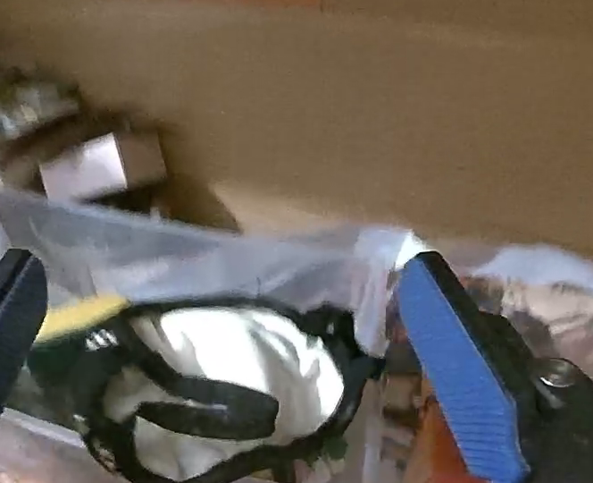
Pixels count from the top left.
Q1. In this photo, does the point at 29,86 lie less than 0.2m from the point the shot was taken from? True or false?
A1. false

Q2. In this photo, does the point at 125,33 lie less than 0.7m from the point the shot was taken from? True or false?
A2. true

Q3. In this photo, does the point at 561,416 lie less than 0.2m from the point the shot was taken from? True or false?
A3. true

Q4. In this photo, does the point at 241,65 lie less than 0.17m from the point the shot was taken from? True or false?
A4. false

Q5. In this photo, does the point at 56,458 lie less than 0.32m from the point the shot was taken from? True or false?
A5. true

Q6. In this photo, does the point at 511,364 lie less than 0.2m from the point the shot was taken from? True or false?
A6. true

